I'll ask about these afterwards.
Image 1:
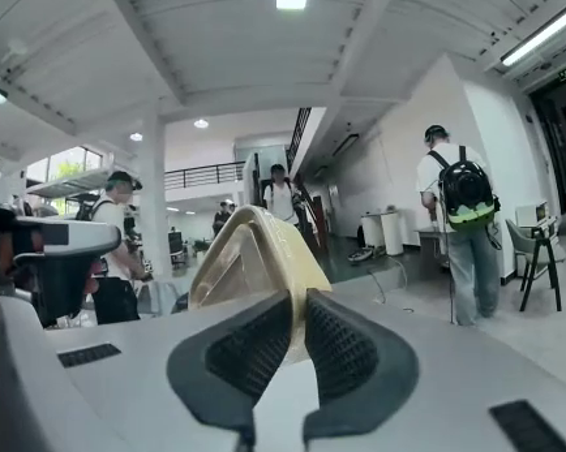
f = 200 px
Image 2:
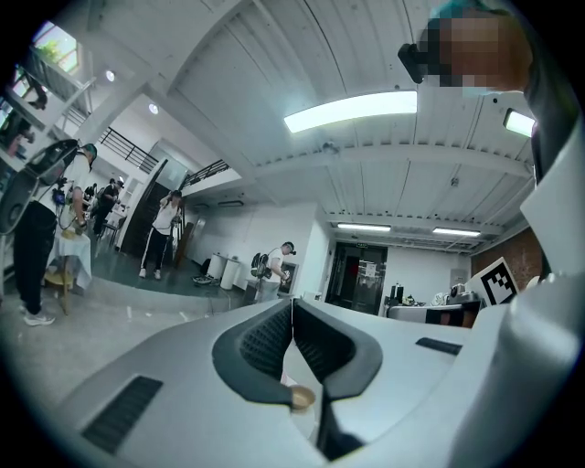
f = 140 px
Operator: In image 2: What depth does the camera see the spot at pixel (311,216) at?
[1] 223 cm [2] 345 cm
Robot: 2
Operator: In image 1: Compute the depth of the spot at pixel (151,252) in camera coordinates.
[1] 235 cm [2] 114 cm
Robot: 1
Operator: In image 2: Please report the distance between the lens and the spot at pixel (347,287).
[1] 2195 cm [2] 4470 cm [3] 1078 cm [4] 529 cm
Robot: 4
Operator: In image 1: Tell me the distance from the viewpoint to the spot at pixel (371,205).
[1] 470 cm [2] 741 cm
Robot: 1
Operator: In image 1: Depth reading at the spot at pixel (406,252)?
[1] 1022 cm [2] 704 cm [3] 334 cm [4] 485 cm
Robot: 3
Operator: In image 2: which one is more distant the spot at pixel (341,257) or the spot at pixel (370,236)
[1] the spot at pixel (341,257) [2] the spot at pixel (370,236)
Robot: 1
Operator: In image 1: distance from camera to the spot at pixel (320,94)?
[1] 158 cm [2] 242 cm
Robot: 2
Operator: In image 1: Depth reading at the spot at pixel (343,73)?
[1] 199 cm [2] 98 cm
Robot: 1
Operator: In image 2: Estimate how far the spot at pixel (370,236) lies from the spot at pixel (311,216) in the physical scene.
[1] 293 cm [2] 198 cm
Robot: 1
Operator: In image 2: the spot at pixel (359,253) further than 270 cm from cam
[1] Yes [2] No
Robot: 1
